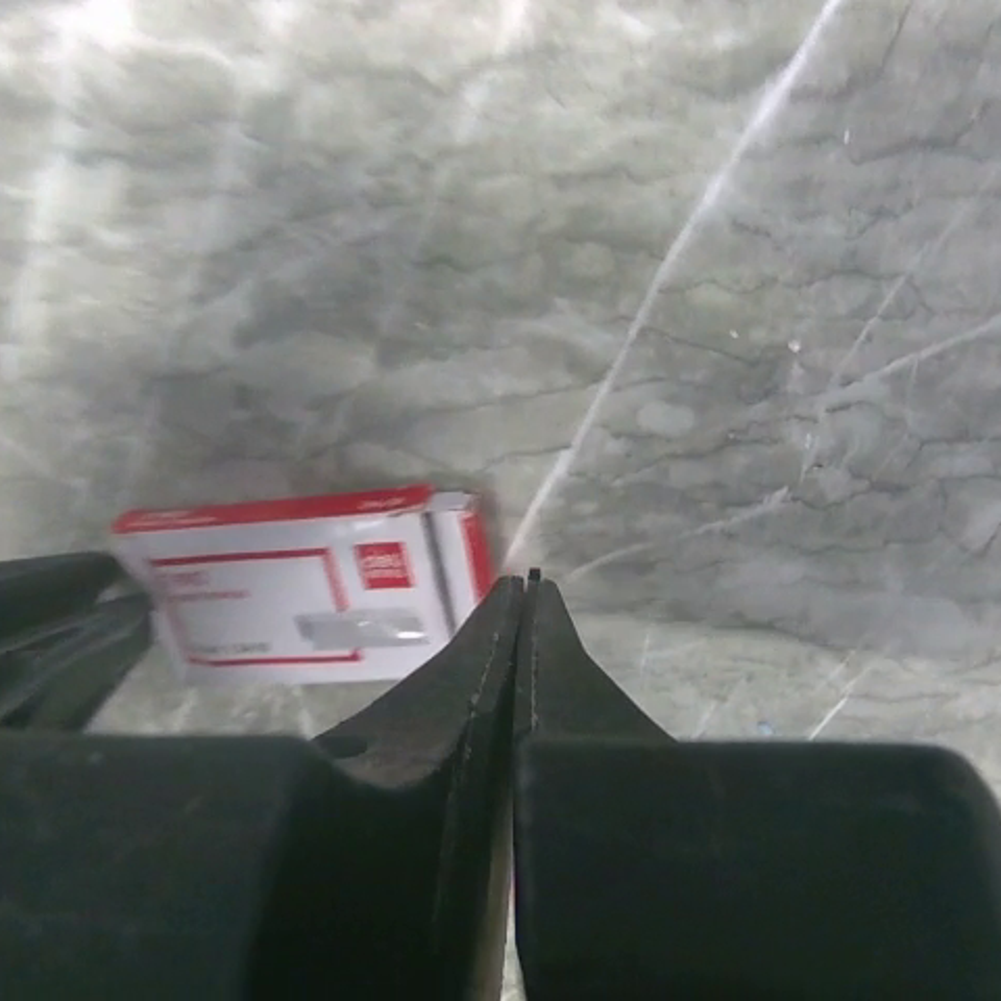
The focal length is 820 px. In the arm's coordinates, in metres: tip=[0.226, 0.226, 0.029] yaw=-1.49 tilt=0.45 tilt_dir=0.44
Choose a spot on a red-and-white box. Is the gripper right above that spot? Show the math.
Red-and-white box: pixel (343, 584)
Going straight down, the gripper lands at: (543, 552)
Gap right in the picture ≈ -0.039 m
Gap up in the picture ≈ -0.005 m
Picture right, in the arm's axes = (cos(yaw), sin(yaw)) = (cos(-1.49), sin(-1.49)) = (0.081, -0.997)
Picture up, in the arm's axes = (-sin(yaw), cos(yaw)) = (0.997, 0.081)
Move = gap right × picture right + gap up × picture up = -0.039 × (0.081, -0.997) + (-0.005) × (0.997, 0.081) = (-0.008, 0.038) m
Target = tip + move = (0.226, 0.226) + (-0.008, 0.038) = (0.218, 0.264) m
Distance to move = √((-0.008)² + 0.038²) = 0.039 m
Lined up (within 0.02 m)? 0.039 ≥ 0.02, so no
